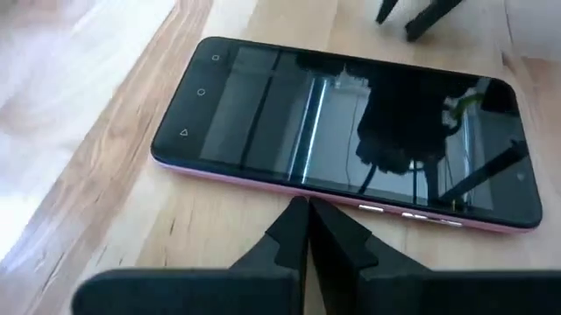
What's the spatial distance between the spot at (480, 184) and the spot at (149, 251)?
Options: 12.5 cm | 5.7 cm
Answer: 12.5 cm
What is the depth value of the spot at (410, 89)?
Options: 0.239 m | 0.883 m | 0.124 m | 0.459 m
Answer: 0.124 m
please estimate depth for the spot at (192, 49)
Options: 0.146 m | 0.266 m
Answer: 0.146 m
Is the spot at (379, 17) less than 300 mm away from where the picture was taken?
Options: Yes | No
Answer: Yes
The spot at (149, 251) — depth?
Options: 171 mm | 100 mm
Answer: 100 mm
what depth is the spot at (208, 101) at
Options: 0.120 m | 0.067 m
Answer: 0.120 m
